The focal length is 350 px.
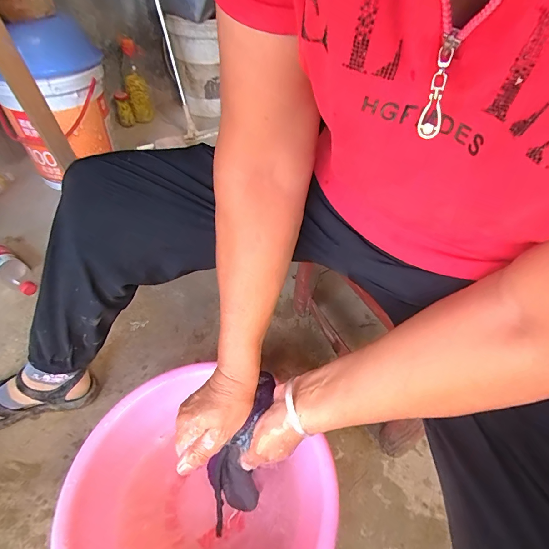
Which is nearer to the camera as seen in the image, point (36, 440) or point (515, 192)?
point (515, 192)

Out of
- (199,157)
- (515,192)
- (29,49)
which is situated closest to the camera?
(515,192)

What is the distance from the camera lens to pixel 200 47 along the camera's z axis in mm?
1336

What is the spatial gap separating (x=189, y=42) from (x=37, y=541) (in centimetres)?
154.2

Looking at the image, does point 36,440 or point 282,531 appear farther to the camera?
point 36,440

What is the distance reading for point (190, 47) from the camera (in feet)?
4.484

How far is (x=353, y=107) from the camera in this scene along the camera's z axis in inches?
8.14

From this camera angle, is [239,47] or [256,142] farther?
[256,142]

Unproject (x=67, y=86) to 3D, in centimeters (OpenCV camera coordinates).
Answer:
(-57.3, -52.3, 97.4)

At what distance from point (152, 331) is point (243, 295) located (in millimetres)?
526

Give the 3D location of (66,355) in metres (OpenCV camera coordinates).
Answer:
(-0.342, 0.133, 0.578)

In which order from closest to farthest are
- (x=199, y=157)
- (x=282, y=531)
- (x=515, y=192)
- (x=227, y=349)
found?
(x=515, y=192) < (x=227, y=349) < (x=199, y=157) < (x=282, y=531)

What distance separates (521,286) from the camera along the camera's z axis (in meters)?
0.231

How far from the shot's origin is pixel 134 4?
1363mm

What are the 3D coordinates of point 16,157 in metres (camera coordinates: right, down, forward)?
(-0.957, -0.433, 1.303)

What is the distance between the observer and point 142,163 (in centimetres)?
45.7

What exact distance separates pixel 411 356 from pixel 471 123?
175 millimetres

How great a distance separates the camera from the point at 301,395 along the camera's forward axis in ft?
1.191

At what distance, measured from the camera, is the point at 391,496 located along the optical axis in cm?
57.3

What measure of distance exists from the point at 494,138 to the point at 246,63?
0.544 feet

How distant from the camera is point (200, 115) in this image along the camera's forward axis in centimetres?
152.5

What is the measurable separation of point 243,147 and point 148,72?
155.8 cm

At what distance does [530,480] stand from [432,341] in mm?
100
